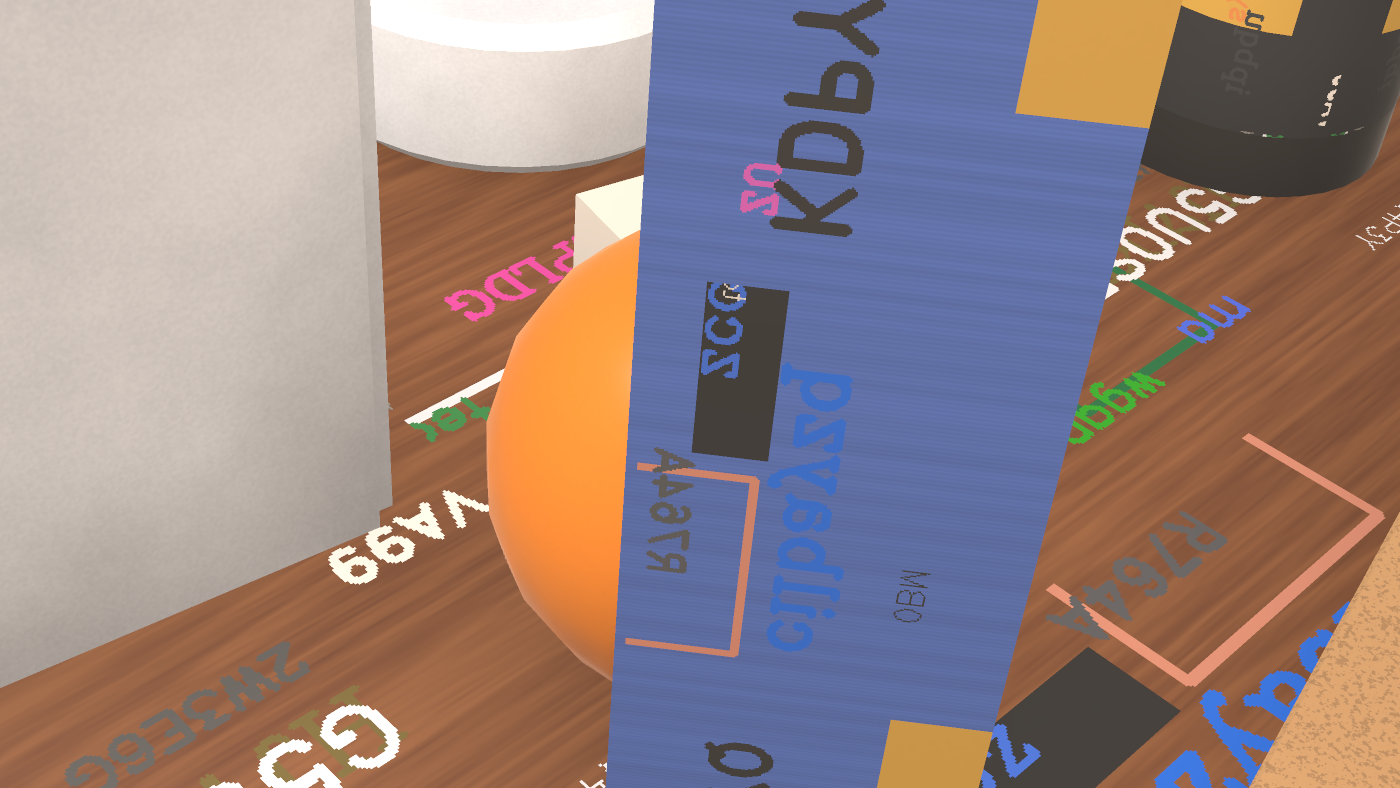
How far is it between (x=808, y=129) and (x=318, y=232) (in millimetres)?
138

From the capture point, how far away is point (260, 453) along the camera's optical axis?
0.285m

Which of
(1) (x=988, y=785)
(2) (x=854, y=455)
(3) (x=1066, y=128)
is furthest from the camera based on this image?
(1) (x=988, y=785)

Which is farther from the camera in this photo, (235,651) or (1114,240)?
(235,651)

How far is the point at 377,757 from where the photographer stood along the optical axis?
0.274m

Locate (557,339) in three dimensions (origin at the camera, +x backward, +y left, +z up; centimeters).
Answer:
(-25.7, 2.0, 0.7)

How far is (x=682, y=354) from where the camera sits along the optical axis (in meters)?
0.161

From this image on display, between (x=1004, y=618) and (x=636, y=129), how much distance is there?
0.775ft

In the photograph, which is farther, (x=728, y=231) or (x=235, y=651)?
(x=235, y=651)

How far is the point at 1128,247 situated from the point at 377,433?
170 millimetres

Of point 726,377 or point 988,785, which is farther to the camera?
point 988,785

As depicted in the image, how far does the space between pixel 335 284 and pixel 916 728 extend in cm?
12.6

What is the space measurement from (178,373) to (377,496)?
1.94 inches

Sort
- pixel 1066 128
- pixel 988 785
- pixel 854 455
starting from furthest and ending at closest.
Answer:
pixel 988 785 > pixel 854 455 > pixel 1066 128

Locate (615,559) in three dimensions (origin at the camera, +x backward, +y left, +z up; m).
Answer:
(-0.246, 0.011, -0.022)

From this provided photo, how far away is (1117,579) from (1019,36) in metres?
0.190

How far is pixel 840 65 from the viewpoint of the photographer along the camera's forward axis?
142 mm

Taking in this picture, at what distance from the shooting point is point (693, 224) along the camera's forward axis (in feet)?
0.499

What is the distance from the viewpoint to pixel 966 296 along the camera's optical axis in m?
0.154

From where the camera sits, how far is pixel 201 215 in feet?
0.833

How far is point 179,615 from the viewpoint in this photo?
0.959ft

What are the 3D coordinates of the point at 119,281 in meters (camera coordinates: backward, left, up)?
(-0.252, 0.078, 0.015)

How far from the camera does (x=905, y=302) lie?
15.5 centimetres
